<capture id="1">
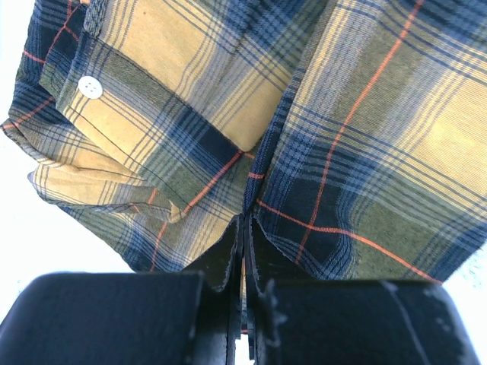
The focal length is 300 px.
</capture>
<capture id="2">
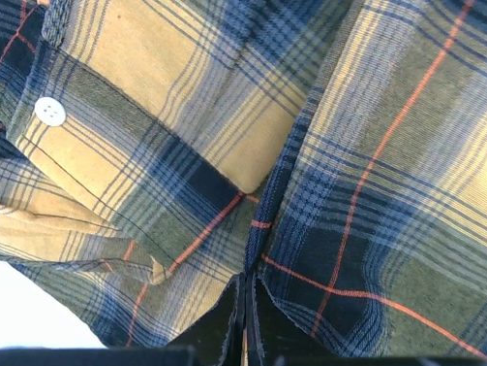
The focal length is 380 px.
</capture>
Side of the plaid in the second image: right.
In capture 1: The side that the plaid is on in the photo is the right.
